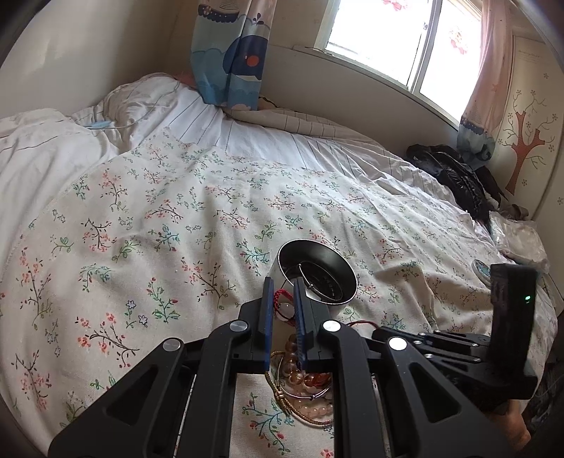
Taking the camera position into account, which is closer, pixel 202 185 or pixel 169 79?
pixel 202 185

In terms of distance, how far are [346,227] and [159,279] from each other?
312 mm

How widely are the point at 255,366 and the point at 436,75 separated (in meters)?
1.719

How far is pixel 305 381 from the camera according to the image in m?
0.155

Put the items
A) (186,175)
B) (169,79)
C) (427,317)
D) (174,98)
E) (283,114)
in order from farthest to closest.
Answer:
(283,114) → (169,79) → (174,98) → (186,175) → (427,317)

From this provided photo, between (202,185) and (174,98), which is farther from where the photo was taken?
(174,98)

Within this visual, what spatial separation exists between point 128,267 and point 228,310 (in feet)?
0.380

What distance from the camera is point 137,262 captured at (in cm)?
19.7

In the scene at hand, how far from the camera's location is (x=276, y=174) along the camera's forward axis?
0.493m

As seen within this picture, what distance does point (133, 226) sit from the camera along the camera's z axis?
0.246 m

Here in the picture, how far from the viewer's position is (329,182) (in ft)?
1.853

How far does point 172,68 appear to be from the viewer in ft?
2.602

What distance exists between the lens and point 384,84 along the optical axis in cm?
89.4

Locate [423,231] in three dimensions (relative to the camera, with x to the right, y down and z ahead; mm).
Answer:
(353, 6, 455)

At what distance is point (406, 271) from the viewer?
30.7 centimetres

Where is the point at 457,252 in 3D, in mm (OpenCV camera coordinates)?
(456, 59, 421)

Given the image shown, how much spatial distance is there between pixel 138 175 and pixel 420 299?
526mm
